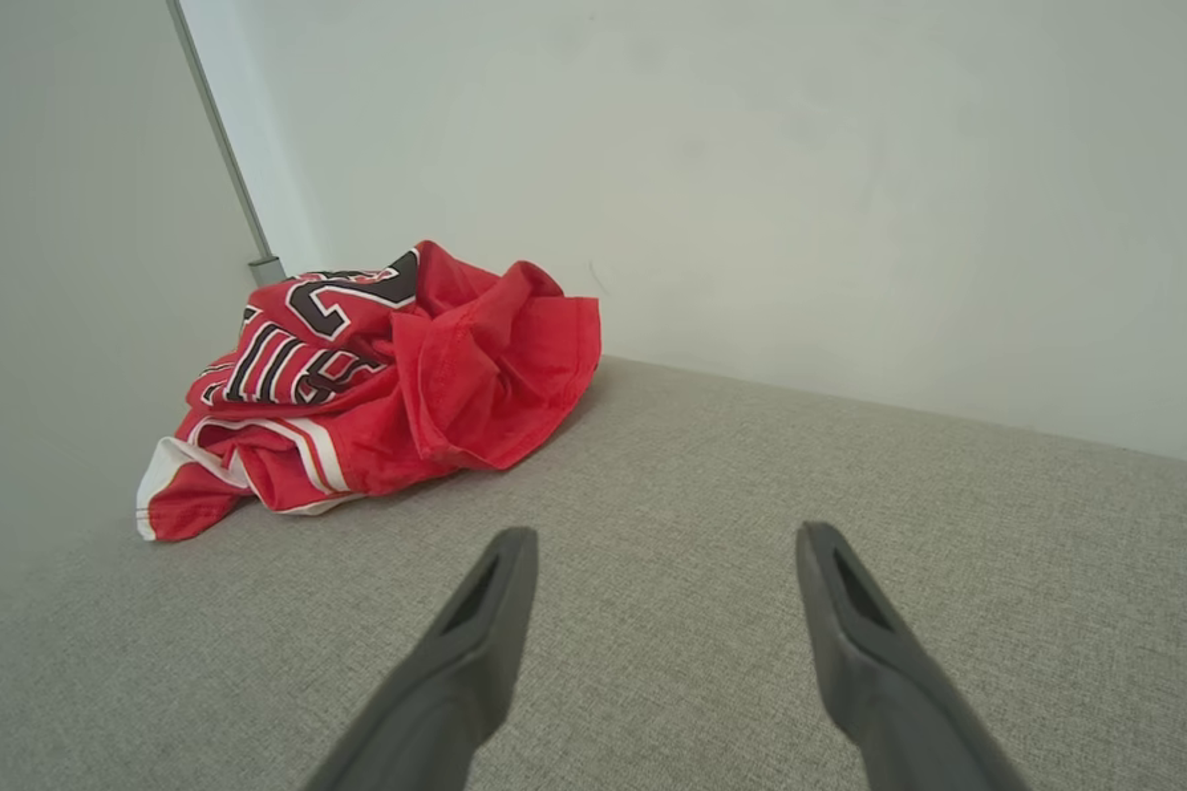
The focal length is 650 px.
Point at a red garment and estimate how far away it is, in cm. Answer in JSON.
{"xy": [402, 376], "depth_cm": 32.6}
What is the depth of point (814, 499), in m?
0.29
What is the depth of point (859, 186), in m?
0.50
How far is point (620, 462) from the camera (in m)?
0.34
